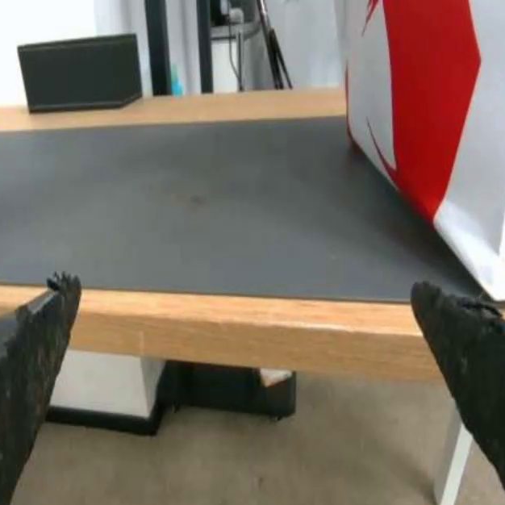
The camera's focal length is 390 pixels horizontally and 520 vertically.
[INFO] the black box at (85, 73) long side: 22.7 cm
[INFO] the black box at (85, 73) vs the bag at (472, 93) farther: the black box
